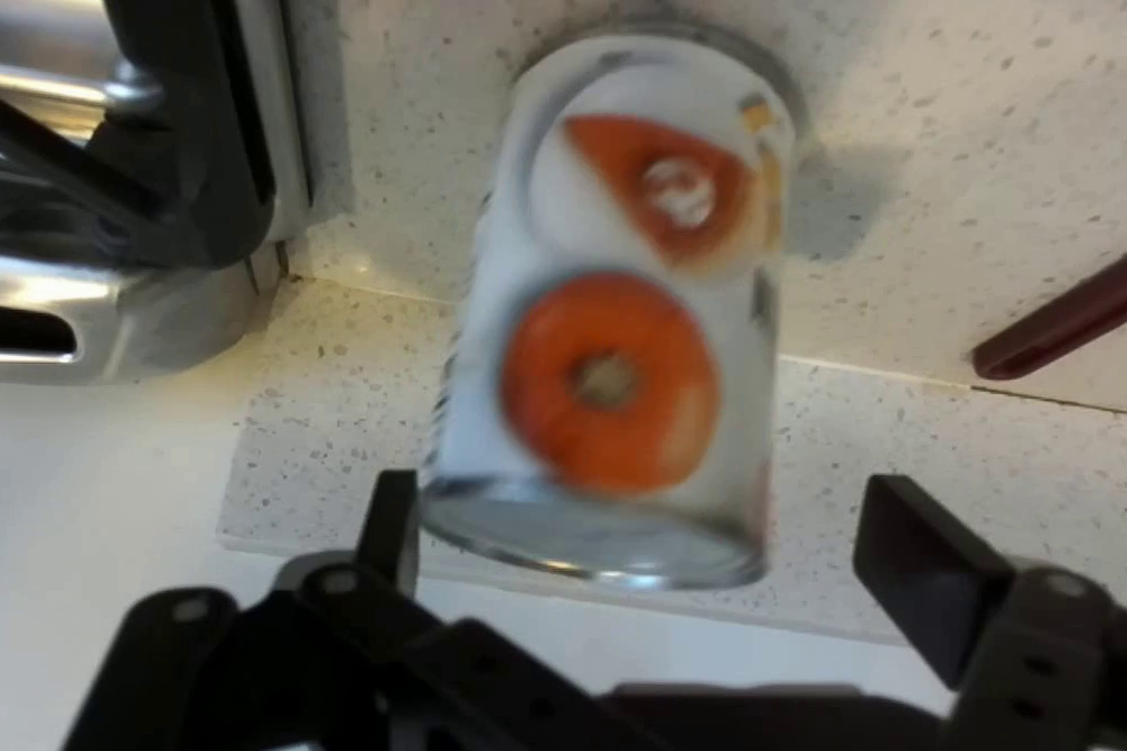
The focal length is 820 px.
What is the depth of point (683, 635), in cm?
28.7
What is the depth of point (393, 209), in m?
0.27
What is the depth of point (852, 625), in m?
0.29
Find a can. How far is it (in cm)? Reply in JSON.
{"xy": [597, 468], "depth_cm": 14.9}
